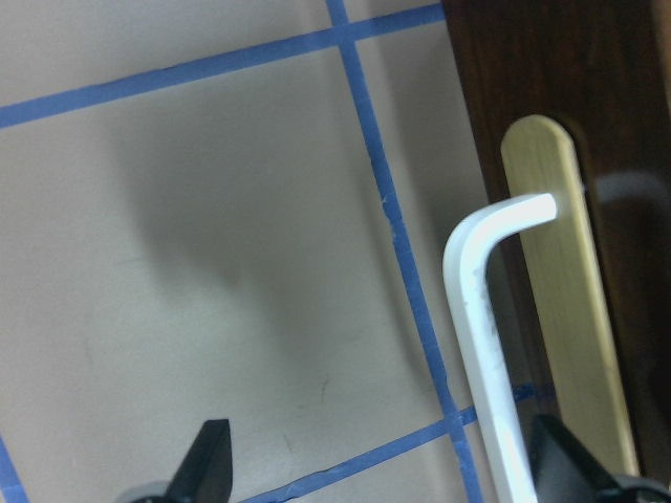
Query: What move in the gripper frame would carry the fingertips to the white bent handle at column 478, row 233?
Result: Right: 4.0 cm; up: 6.2 cm; forward: 3.0 cm.
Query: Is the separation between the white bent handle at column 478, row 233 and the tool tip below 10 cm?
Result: Yes.
